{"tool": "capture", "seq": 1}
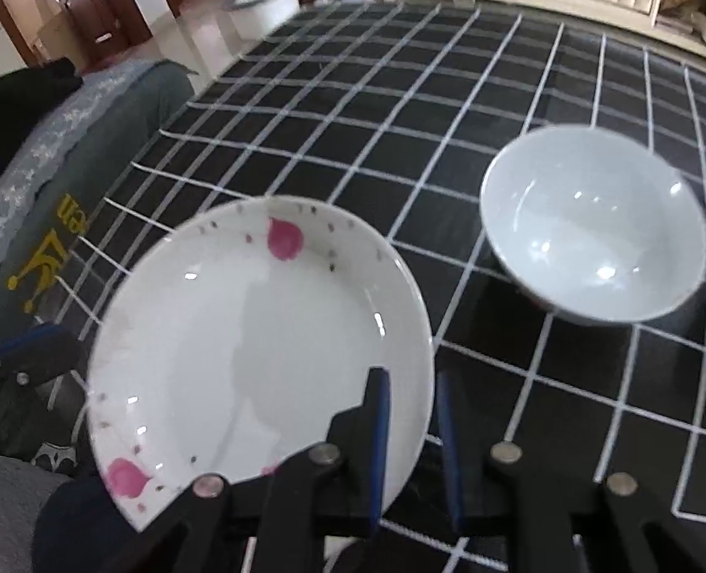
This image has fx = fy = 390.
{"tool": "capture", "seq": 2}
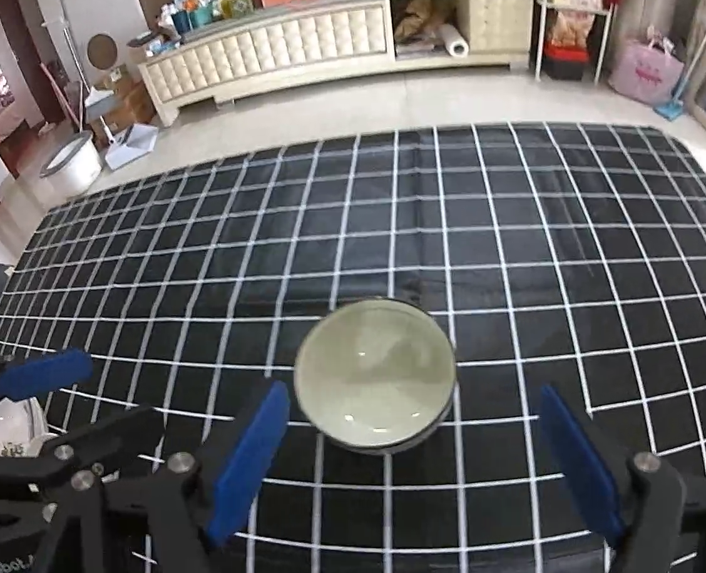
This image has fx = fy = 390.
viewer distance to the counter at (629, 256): 301 millimeters.
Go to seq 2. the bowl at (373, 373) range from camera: 282 millimeters.
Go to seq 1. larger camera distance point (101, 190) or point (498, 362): Point (101, 190).
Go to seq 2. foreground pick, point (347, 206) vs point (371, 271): Point (371, 271).
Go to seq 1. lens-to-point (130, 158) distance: 539 millimeters.
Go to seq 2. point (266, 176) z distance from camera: 469 millimeters.
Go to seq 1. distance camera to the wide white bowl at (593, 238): 177 millimeters.
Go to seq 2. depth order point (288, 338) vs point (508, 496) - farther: Point (288, 338).
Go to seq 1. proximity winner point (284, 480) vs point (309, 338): Point (284, 480).
